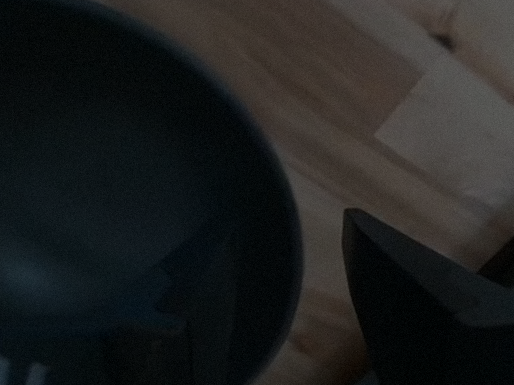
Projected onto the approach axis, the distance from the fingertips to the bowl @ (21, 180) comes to six centimetres.
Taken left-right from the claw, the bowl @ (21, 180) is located ten centimetres to the left.
